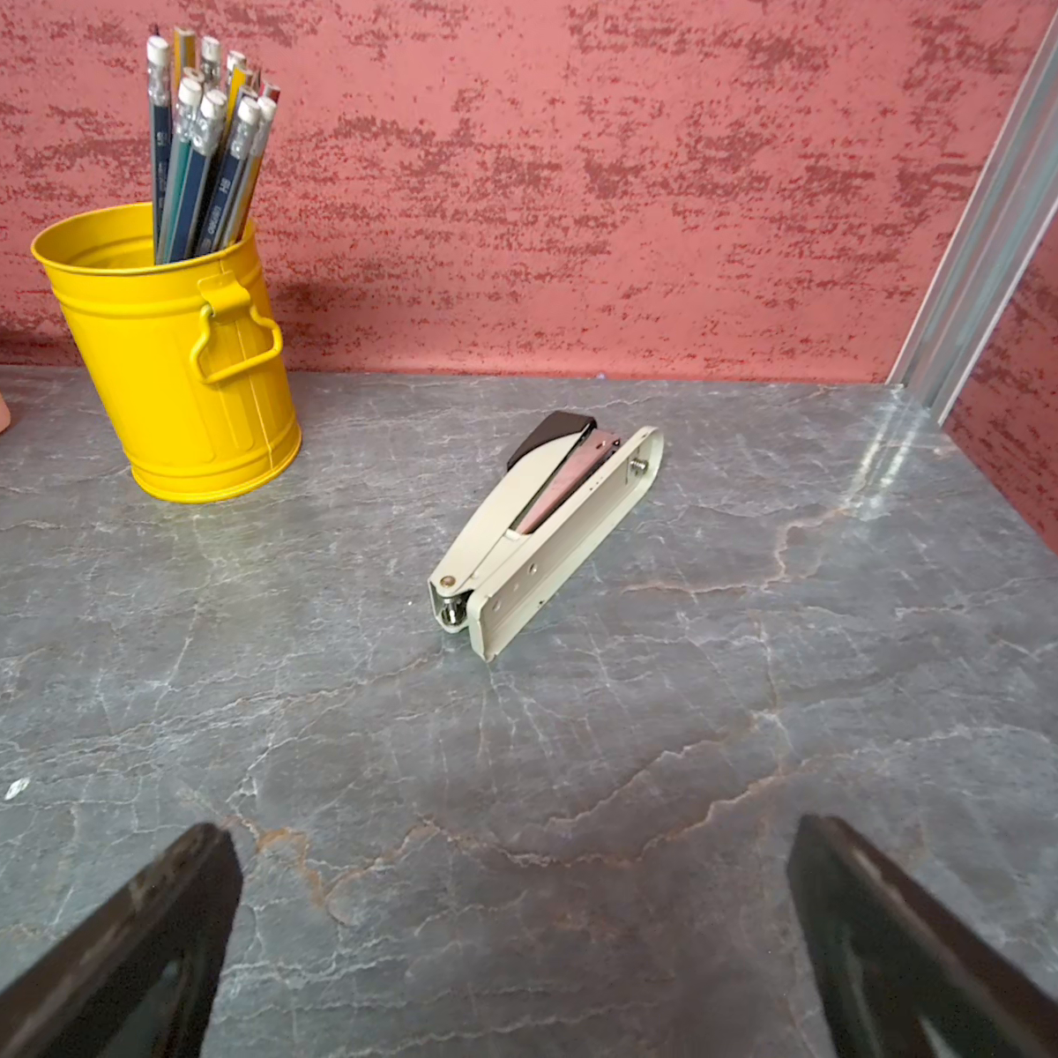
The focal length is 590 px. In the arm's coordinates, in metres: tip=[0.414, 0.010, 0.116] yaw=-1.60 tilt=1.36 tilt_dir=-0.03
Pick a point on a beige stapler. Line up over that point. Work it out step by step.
Beige stapler: pixel (542, 532)
Going straight down, the gripper lands at: (509, 1043)
Gap right in the picture ≈ 0.014 m
Gap up in the picture ≈ 0.153 m
Picture right, in the arm's axes = (cos(yaw), sin(yaw)) = (cos(-1.60), sin(-1.60)) = (-0.029, -1.000)
Picture up, in the arm's axes = (-sin(yaw), cos(yaw)) = (1.000, -0.029)
Move = gap right × picture right + gap up × picture up = 0.014 × (-0.029, -1.000) + 0.153 × (1.000, -0.029) = (0.153, -0.018) m
New position = tip + move = (0.414, 0.010) + (0.153, -0.018) = (0.567, -0.008) m
Length of the move = √(0.153² + (-0.018)²) = 0.154 m
Lined up before moving (within 0.02 m)? 0.154 ≥ 0.02, so no
